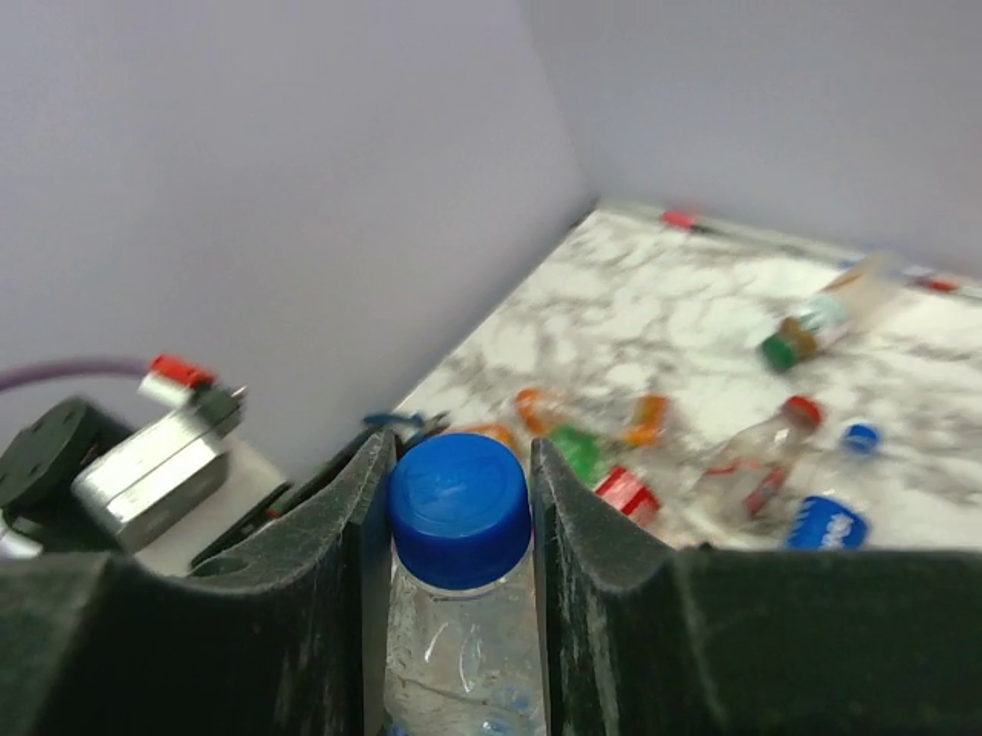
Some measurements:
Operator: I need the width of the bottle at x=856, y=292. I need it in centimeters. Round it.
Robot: 5
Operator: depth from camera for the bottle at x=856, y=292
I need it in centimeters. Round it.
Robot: 63
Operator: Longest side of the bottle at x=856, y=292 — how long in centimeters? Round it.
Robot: 17
